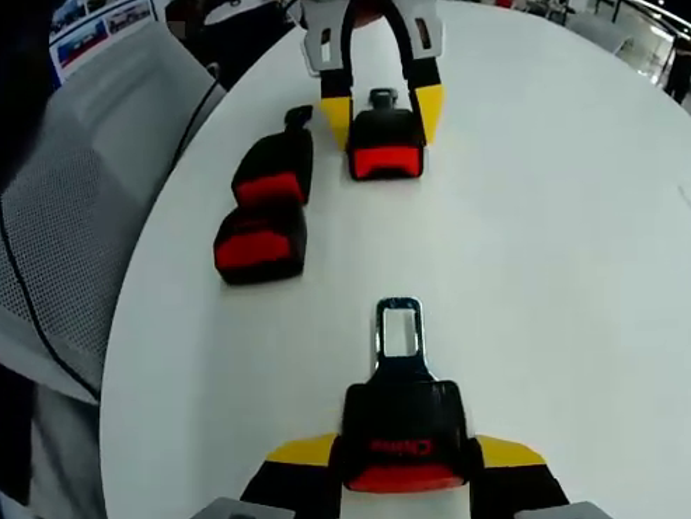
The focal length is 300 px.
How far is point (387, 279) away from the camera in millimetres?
166

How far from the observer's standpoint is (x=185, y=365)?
0.156 metres

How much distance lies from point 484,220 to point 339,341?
4.70 inches

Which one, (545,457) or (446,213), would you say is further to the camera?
(446,213)

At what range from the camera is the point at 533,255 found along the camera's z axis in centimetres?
16.0

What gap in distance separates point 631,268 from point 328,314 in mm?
216

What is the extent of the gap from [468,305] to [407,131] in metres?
0.125

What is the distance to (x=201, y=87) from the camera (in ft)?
1.180

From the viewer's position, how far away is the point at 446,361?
135 millimetres

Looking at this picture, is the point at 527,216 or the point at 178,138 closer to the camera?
the point at 527,216

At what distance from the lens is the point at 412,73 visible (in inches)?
7.40

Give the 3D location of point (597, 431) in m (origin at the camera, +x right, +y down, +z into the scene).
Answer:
(0.131, 0.089, 0.095)

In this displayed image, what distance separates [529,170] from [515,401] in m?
0.182

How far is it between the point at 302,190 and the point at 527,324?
0.157 meters

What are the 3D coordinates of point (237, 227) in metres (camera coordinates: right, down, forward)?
(-0.061, -0.019, 0.160)

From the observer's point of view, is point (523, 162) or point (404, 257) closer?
point (404, 257)

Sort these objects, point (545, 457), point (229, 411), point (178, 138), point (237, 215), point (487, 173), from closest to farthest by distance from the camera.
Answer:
point (545, 457) < point (229, 411) < point (237, 215) < point (487, 173) < point (178, 138)

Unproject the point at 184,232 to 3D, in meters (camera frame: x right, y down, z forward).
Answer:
(-0.133, -0.025, 0.219)

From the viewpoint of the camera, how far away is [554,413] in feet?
0.355

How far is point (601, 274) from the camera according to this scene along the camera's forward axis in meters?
0.144

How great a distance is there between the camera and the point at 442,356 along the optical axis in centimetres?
13.7

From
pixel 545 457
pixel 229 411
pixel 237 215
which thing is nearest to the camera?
pixel 545 457

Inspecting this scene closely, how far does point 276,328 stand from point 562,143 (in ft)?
0.987
